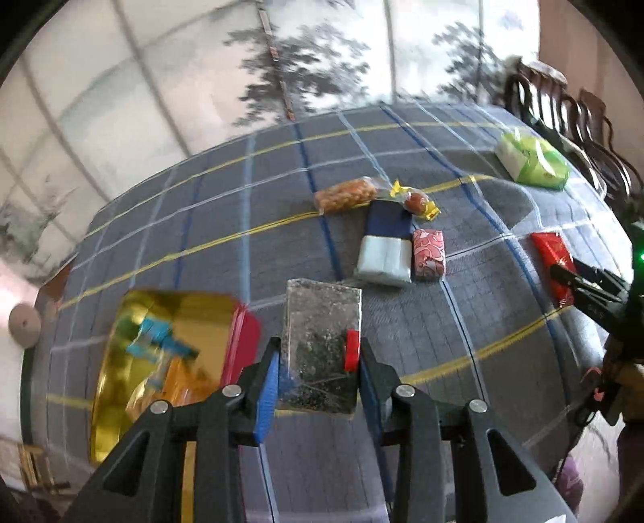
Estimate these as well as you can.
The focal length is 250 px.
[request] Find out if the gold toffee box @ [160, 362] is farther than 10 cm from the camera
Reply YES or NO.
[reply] YES
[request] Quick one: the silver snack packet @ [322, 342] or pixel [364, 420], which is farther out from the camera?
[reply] Pixel [364, 420]
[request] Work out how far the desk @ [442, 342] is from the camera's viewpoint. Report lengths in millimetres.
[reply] 193 mm
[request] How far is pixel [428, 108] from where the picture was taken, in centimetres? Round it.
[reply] 45 cm
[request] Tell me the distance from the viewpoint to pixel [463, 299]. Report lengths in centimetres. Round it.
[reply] 21 cm
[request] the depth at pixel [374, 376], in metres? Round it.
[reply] 0.08 m
